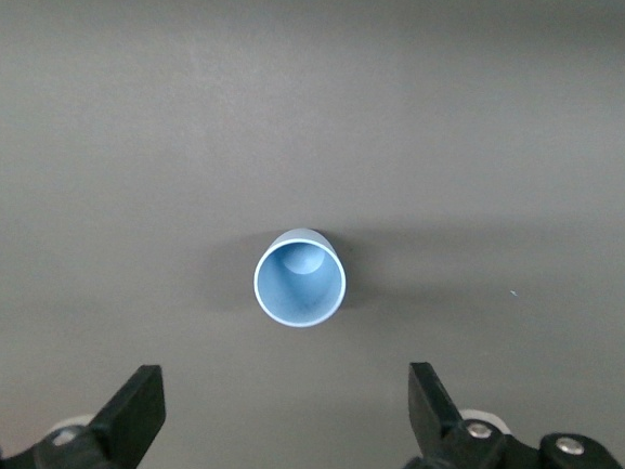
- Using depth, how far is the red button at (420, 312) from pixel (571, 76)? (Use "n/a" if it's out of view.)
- n/a
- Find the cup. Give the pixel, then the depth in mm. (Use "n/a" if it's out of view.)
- (301, 279), 446 millimeters
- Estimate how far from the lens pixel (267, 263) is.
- approx. 404 millimeters
